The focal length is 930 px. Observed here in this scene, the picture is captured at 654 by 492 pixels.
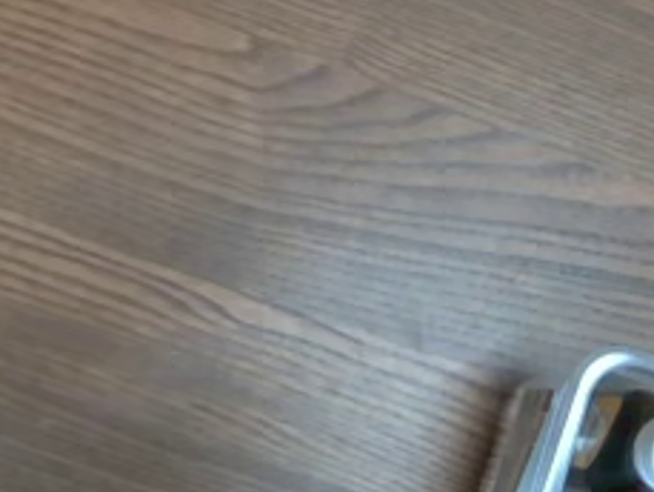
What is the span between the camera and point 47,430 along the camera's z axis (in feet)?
1.414

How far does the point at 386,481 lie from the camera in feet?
1.459

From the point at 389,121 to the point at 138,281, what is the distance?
14.7cm

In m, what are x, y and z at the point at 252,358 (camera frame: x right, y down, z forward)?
(-0.035, 0.053, 0.445)

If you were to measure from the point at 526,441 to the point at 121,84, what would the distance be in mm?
254

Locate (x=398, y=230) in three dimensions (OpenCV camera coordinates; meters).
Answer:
(0.036, -0.008, 0.461)

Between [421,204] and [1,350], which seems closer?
[1,350]

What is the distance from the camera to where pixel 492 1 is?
18.97 inches

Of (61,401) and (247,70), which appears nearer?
(61,401)

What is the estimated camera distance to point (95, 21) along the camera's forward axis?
45.8 centimetres

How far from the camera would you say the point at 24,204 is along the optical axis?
44.3cm

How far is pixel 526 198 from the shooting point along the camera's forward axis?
470 mm

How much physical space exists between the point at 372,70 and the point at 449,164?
62 mm

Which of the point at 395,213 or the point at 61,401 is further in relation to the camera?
the point at 395,213

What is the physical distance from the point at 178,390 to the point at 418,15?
0.223 metres

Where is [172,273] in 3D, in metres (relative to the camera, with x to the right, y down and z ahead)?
(-0.073, 0.013, 0.446)

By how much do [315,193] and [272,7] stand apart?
0.320 ft

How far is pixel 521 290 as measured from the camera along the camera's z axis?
464 mm

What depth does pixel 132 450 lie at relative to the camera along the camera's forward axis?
1.424ft

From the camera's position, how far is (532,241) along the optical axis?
0.468 meters

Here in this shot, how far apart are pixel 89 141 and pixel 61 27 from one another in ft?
0.194
